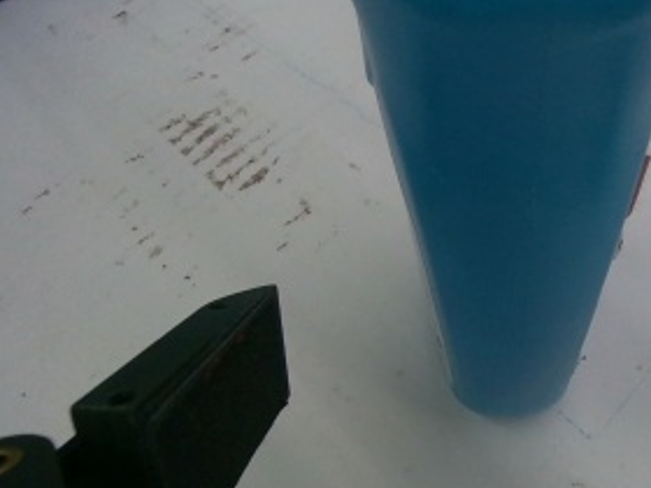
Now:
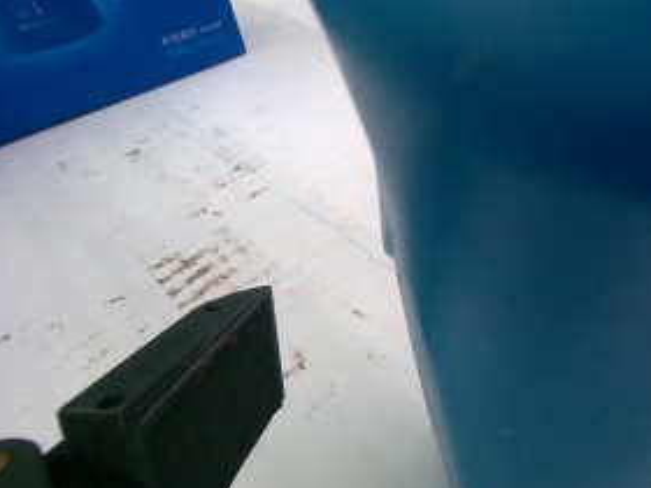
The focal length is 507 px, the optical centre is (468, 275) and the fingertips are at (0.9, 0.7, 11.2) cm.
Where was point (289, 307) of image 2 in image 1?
[291, 163]
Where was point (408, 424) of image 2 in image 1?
[400, 256]
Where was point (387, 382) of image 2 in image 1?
[382, 223]
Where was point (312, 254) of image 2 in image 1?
[309, 114]
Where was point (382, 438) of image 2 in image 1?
[379, 267]
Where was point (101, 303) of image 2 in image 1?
[122, 161]
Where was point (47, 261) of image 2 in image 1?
[60, 124]
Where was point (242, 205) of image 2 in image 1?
[238, 68]
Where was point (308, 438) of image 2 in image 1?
[317, 268]
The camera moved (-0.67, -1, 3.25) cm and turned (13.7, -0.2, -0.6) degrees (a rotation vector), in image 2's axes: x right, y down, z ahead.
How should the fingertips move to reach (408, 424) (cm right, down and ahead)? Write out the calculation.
Match in image 1: (400, 256)
Lens distortion: small
Corrected for the turn = (400, 256) rotated by (-13.7, 0.2, 0.6) degrees = (400, 378)
Parallax in y = 378 − 424 = -46 px
Pixels from centre = 378 − 275 = 103 px
Depth = (focal length × move down − pixels from centre × move ahead) ÷ parallax = (507 × (-1) − 103 × 3.25) ÷ (-46) = (-507 − 334.75) ÷ (-46) = -841.75 ÷ (-46) = 18.3 cm
Right of the camera = (x − centre x) × depth ÷ focal length = (408 − 468) × 18.3 ÷ 507 = -2.2 cm
Down from the camera = (y − centre y) × depth ÷ focal length = (424 − 275) × 18.3 ÷ 507 = 5.4 cm
From the fingertips = (right, down, depth) − fingertips = (-2.2, 5.4, 18.3) − (0.9, 0.7, 11.2) = (-3.1, 4.7, 7.1) cm
Between the fingers? no
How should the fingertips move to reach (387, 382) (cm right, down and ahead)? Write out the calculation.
Match in image 1: (382, 223)
Lens distortion: small
Corrected for the turn = (382, 223) rotated by (-13.7, 0.2, 0.6) degrees = (383, 344)
Parallax in y = 344 − 382 = -38 px
Pixels from centre = 344 − 275 = 69 px
Depth = (focal length × move down − pixels from centre × move ahead) ÷ parallax = (507 × (-1) − 69 × 3.25) ÷ (-38) = (-507 − 224.25) ÷ (-38) = -731.25 ÷ (-38) = 19.2 cm
Right of the camera = (x − centre x) × depth ÷ focal length = (387 − 468) × 19.2 ÷ 507 = -3.1 cm
Down from the camera = (y − centre y) × depth ÷ focal length = (382 − 275) × 19.2 ÷ 507 = 4.1 cm
From the fingertips = (right, down, depth) − fingertips = (-3.1, 4.1, 19.2) − (0.9, 0.7, 11.2) = (-4.0, 3.4, 8.0) cm
Between the fingers? no
